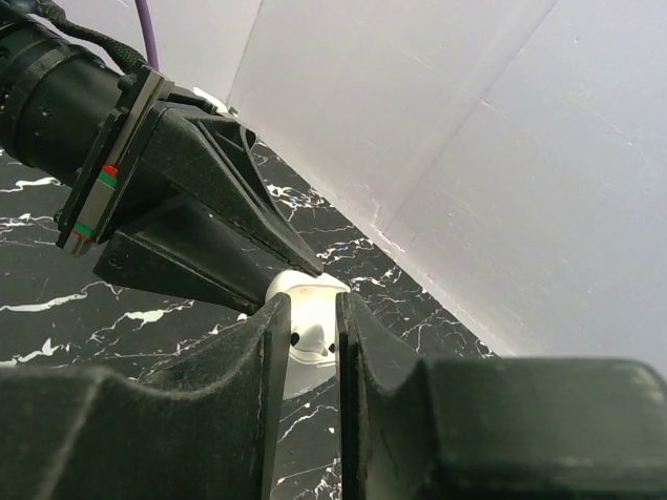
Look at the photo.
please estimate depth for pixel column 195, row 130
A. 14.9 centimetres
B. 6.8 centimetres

A

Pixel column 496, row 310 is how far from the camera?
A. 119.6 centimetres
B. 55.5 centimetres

B

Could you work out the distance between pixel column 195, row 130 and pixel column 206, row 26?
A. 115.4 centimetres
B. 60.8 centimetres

B

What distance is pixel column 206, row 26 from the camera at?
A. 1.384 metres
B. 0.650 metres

B

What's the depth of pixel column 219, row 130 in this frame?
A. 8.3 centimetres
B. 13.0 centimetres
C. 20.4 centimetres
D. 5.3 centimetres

C

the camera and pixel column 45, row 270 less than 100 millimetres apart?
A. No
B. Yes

A

